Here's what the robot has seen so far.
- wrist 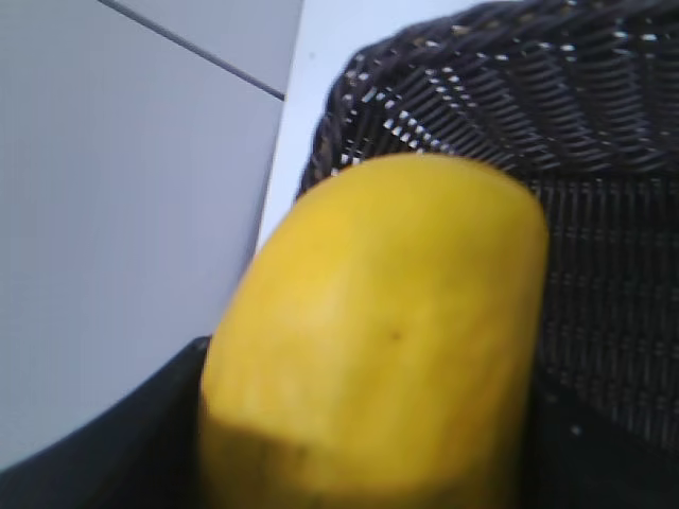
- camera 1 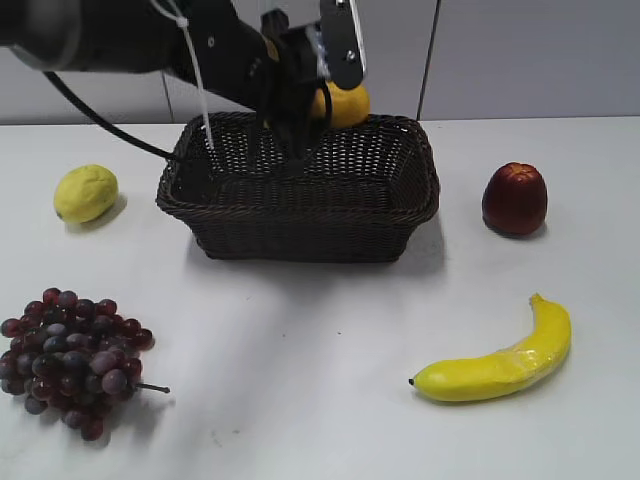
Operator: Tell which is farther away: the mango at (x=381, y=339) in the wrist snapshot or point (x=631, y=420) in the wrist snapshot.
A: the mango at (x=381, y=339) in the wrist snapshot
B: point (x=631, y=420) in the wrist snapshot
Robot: B
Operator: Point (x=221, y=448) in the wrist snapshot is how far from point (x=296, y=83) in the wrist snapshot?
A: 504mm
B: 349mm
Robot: B
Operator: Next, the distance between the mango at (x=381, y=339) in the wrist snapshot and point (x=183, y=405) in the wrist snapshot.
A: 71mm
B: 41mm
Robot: B
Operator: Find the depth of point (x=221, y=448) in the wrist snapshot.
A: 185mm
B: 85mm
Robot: B
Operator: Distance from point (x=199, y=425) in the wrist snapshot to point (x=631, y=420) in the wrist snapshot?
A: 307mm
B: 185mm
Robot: B
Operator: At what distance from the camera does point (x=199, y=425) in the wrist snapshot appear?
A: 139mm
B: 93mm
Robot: B
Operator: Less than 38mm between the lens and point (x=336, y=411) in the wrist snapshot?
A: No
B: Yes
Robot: A
